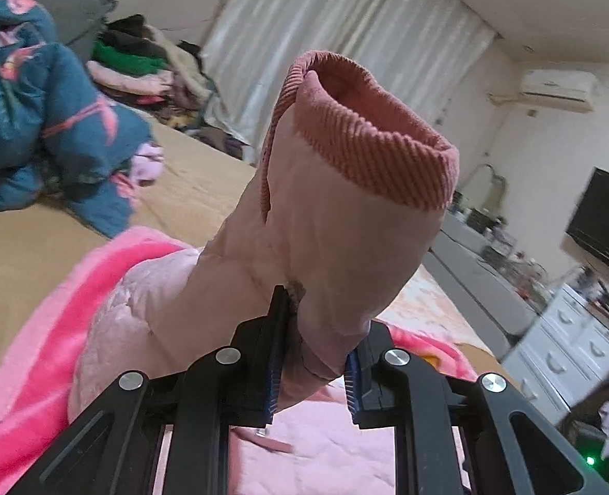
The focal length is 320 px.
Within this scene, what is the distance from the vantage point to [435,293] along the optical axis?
1215 mm

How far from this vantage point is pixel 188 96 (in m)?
1.916

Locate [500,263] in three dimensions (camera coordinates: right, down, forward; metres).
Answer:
(1.399, 0.139, 1.961)

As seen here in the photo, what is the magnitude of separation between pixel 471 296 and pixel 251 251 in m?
2.034

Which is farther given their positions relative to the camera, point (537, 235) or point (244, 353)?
point (537, 235)

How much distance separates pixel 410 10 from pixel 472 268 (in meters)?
2.164

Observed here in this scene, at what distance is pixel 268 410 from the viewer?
0.072 meters

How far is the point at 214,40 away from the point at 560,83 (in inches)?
113.21

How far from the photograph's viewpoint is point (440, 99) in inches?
97.49

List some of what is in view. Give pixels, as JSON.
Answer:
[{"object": "ribbed cuff", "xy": [374, 150]}]

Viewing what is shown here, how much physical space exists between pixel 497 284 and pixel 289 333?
6.471 feet

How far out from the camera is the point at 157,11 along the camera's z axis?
6.242 ft

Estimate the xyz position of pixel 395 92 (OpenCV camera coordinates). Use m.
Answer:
(0.801, -1.341, 2.456)

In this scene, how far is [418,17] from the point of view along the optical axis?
2.066 m

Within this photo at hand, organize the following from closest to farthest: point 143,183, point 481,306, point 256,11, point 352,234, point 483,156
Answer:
1. point 352,234
2. point 143,183
3. point 481,306
4. point 256,11
5. point 483,156

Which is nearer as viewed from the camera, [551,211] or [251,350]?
[251,350]

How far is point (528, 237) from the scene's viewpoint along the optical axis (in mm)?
1896

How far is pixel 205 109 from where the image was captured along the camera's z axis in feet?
7.532
